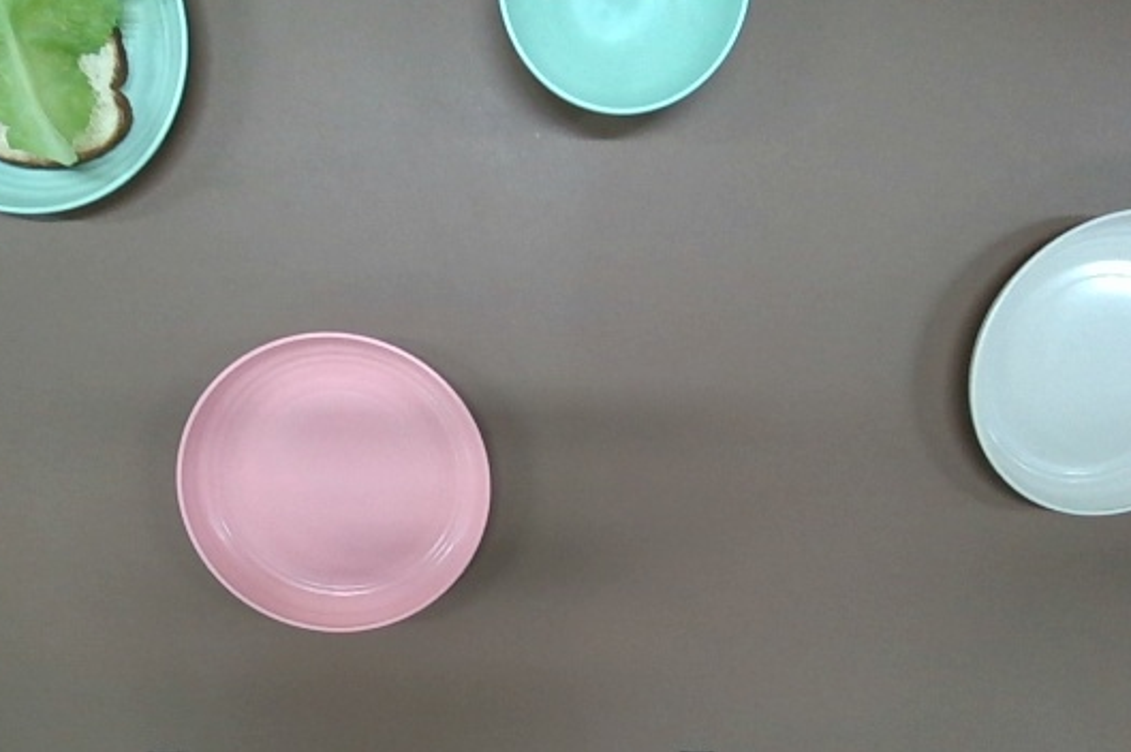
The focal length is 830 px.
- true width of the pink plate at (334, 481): 7.8 in
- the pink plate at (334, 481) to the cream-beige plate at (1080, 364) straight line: 19.4 in
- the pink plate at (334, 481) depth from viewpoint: 21.6 in
